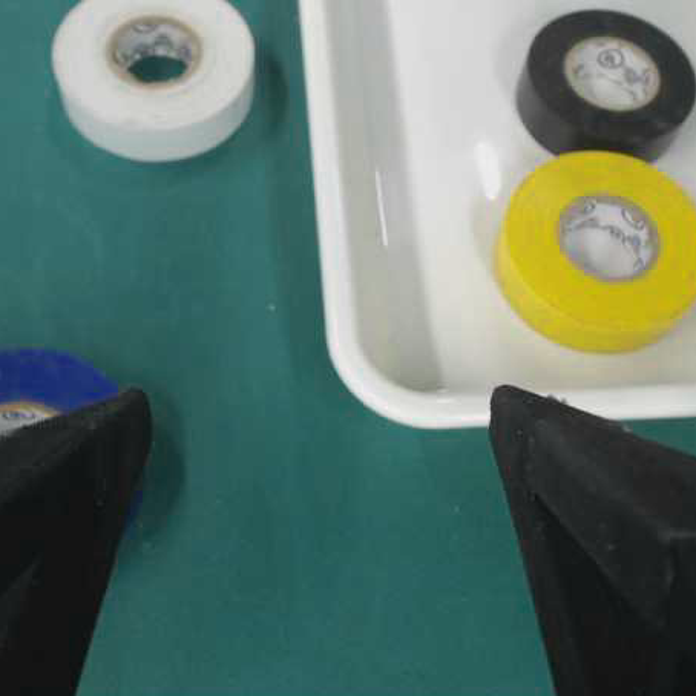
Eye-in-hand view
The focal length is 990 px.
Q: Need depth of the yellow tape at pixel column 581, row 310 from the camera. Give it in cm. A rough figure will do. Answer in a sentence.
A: The camera sees the yellow tape at pixel column 581, row 310 at a depth of 34 cm.
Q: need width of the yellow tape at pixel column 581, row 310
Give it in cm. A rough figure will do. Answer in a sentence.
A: To fit around the yellow tape at pixel column 581, row 310, the fingers should spread 7 cm.
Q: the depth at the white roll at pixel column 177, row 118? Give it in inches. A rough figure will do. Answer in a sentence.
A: The camera sees the white roll at pixel column 177, row 118 at a depth of 14 in.
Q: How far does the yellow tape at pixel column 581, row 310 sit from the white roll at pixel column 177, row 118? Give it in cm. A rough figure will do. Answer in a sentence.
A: A straight line from the white roll at pixel column 177, row 118 to the yellow tape at pixel column 581, row 310 would be 16 cm long.
